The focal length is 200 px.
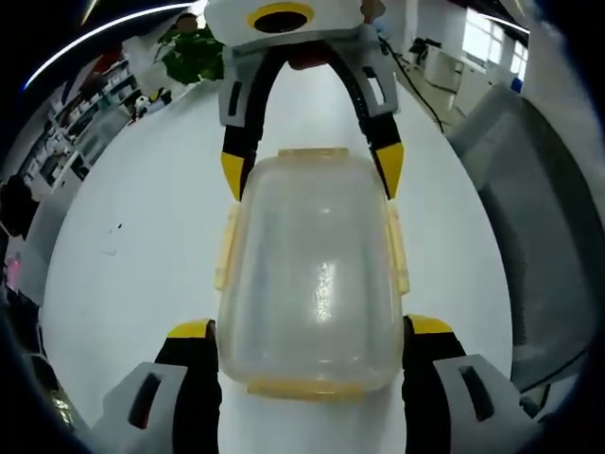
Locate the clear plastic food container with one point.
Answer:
(312, 274)

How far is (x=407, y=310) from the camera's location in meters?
0.16

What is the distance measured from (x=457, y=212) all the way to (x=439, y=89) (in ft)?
12.51

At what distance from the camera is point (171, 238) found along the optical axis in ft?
0.72

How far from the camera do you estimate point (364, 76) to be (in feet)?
0.32

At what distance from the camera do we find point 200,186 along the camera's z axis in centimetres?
25.9

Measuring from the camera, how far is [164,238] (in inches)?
8.65

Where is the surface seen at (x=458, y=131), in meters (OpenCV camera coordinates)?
(0.283, -0.179, 0.265)

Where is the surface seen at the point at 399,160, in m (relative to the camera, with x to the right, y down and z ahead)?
(0.067, -0.049, 0.131)

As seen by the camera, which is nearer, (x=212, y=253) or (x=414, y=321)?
(x=414, y=321)

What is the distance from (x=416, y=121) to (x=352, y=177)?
11.27 inches

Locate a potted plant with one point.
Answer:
[194,52]

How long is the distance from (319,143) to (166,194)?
0.26m

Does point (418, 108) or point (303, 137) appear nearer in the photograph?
point (303, 137)

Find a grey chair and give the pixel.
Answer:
(529, 208)

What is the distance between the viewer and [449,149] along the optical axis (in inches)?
10.70

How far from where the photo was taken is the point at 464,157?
10.56 inches

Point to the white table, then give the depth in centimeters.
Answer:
(142, 236), 22.5 centimeters

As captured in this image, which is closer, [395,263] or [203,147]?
[395,263]

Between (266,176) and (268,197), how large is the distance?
23mm

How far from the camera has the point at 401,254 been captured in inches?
4.99
